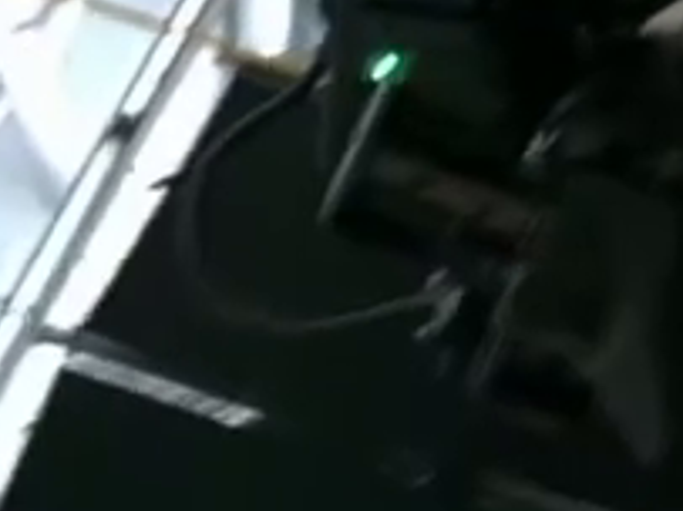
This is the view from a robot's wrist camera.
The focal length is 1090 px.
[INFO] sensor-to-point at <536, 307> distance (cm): 31
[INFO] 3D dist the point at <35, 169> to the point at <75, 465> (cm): 159
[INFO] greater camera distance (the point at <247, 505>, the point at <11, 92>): point at <11, 92>
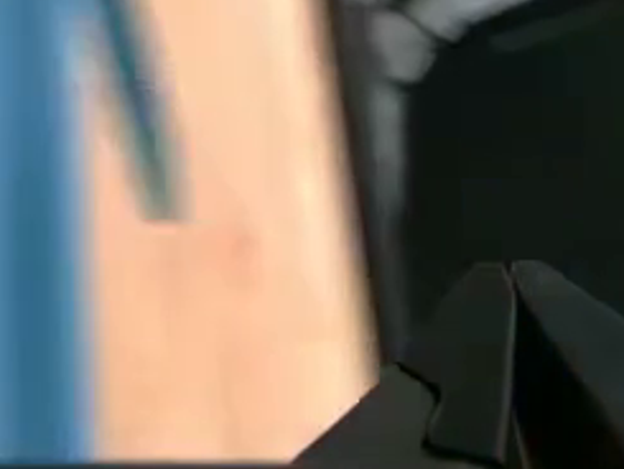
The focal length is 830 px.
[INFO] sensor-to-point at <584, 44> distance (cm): 252
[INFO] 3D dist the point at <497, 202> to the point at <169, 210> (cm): 211
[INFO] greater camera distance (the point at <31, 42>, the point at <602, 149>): point at <602, 149>
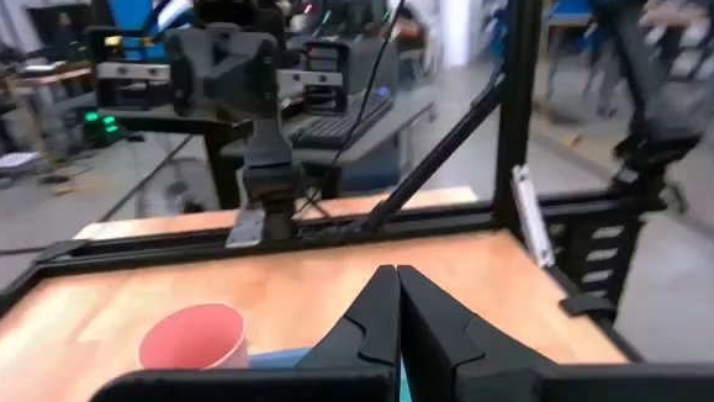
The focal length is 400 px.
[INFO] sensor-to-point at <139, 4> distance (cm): 92
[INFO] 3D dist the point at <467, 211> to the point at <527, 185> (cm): 11
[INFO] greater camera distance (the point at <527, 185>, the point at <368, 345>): point at <527, 185>
